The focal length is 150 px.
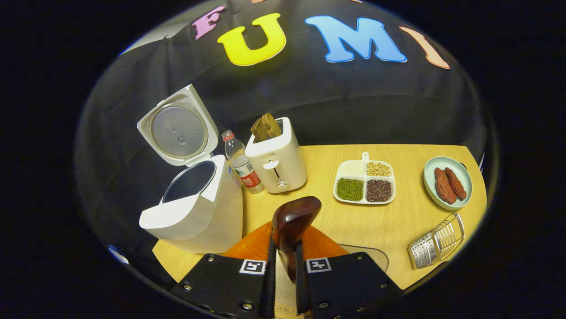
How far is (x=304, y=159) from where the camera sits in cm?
50.3

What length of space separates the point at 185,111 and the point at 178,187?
0.846 feet

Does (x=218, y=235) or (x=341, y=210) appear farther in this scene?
(x=341, y=210)

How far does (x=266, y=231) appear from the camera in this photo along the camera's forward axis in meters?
0.11

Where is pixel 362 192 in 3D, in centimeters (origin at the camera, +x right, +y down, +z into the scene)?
(19.0, 8.2, 30.1)

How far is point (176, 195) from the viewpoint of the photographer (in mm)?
328

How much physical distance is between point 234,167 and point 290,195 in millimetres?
180

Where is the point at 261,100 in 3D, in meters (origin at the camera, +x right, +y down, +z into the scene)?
(-0.098, -0.304, 0.567)

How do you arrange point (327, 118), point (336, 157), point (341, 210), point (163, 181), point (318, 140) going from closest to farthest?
point (341, 210) < point (336, 157) < point (327, 118) < point (318, 140) < point (163, 181)

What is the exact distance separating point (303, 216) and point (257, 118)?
0.63m

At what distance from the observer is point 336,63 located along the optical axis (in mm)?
362

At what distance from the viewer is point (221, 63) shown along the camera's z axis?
1.526 feet

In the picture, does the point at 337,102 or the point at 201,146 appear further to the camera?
the point at 337,102

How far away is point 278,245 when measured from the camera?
8.9 centimetres

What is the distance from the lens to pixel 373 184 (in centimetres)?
30.2

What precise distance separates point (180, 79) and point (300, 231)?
1.00m

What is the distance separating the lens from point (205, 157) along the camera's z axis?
0.40 meters

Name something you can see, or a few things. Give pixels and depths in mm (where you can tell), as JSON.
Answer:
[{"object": "light wooden table", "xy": [398, 221]}, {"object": "dark glossy wooden spoon", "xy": [294, 221], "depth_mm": 80}, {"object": "dark inner pot", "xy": [190, 181], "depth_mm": 371}, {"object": "white toaster", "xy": [276, 159], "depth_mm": 328}, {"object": "red label", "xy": [250, 180], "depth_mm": 404}, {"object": "metal wire rack", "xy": [435, 243]}]
